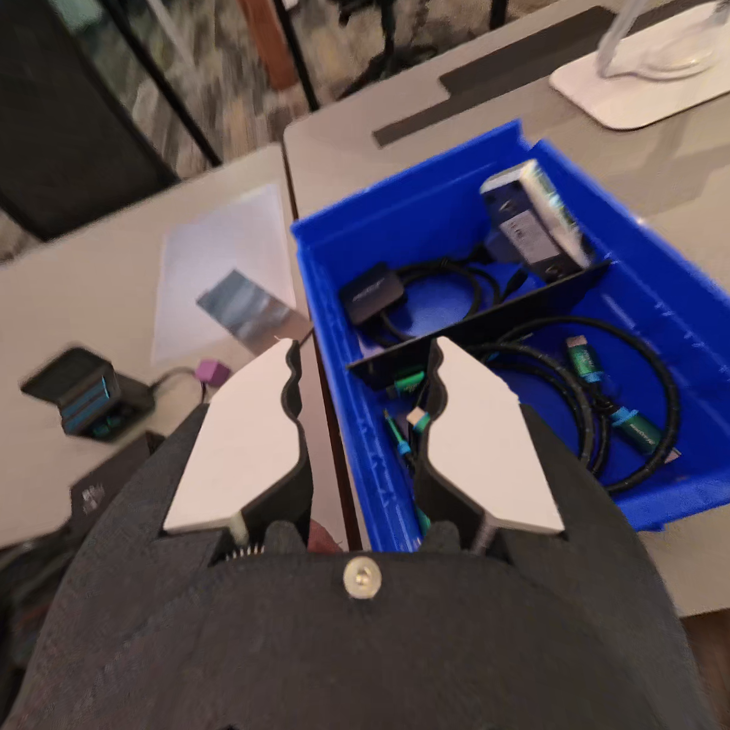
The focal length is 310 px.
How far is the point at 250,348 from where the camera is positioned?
376mm

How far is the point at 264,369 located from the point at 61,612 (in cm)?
6.9

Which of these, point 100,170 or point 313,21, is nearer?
point 100,170

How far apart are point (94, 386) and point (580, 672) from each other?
0.456 m

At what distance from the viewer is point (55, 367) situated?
0.332 m

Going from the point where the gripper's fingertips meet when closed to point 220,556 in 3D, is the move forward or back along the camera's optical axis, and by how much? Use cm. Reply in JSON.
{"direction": "back", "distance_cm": 8.5}

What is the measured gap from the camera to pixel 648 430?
0.209m

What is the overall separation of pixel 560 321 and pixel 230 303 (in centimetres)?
38.4

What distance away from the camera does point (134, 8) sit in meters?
4.189

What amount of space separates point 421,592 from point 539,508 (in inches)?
1.25

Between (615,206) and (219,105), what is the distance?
10.499ft

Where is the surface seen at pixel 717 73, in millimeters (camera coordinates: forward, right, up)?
(343, 395, 326)

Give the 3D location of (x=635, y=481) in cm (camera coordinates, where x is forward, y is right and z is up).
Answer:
(18.1, 16.0, -6.9)

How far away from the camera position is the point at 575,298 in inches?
9.41

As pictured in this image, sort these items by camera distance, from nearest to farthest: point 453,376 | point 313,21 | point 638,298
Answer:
point 453,376 → point 638,298 → point 313,21

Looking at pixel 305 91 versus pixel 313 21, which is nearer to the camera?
pixel 305 91

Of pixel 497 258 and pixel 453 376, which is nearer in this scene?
pixel 453 376

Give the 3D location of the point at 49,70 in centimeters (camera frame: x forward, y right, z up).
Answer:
(64.3, -66.2, 61.8)

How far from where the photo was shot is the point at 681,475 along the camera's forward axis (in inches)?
8.12

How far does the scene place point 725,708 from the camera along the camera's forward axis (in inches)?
7.84

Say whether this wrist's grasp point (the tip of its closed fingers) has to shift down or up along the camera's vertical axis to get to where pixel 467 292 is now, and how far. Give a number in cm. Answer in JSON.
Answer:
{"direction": "up", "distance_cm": 6.4}

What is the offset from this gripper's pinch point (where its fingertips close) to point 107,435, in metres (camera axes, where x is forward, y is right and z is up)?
(0.215, -0.301, -0.092)

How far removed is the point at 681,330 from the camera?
0.591 ft

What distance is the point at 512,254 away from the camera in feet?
0.797

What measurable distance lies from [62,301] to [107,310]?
12.7cm

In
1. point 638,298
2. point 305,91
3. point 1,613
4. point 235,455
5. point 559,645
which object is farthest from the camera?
point 305,91

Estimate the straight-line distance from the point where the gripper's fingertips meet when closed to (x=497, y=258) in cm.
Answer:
17.8
